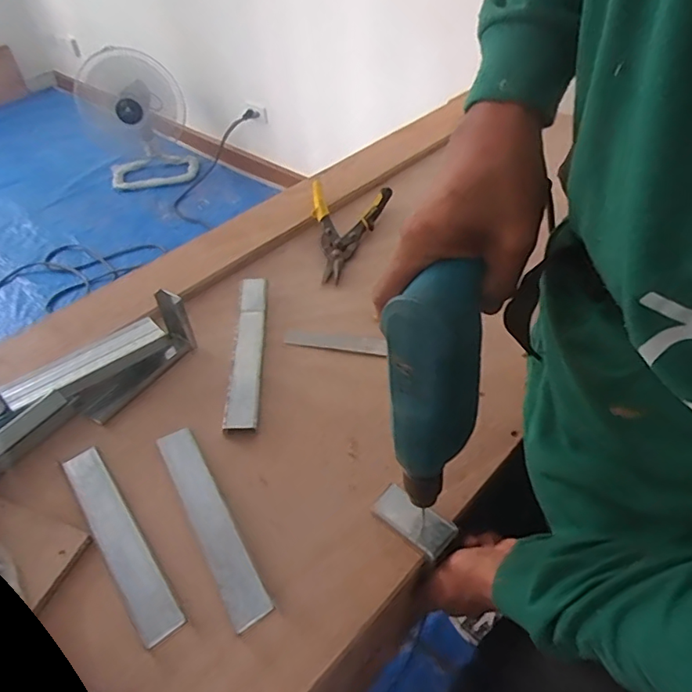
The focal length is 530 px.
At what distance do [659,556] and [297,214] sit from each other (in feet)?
2.289

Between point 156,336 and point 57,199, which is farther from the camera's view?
point 57,199

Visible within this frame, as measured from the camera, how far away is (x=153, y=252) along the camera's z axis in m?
2.016

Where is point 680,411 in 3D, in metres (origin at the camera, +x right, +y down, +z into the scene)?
(0.178, 0.035, 0.280)

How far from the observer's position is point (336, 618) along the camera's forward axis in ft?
1.467

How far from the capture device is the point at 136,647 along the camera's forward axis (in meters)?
0.430

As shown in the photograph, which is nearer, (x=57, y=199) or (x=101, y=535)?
(x=101, y=535)

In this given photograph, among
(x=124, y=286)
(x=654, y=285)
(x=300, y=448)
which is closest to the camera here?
(x=654, y=285)

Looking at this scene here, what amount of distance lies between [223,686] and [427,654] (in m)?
0.724

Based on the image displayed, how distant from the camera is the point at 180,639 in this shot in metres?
0.439

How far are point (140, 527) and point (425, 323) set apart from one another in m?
0.373

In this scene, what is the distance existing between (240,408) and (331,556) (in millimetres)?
193

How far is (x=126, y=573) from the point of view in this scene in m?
0.473

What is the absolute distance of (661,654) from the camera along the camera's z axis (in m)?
0.284

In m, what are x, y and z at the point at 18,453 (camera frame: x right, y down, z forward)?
(-0.346, 0.114, 0.556)

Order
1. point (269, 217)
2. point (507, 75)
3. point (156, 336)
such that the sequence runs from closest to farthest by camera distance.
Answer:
1. point (507, 75)
2. point (156, 336)
3. point (269, 217)

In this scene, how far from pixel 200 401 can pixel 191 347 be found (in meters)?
0.084

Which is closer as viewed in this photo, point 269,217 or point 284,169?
point 269,217

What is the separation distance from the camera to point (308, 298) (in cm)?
74.5

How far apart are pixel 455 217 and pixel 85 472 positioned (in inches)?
18.01

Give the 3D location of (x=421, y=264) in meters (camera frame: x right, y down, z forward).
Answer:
(0.049, -0.053, 0.343)

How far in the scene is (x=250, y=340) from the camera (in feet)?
2.191

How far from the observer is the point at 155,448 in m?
0.579
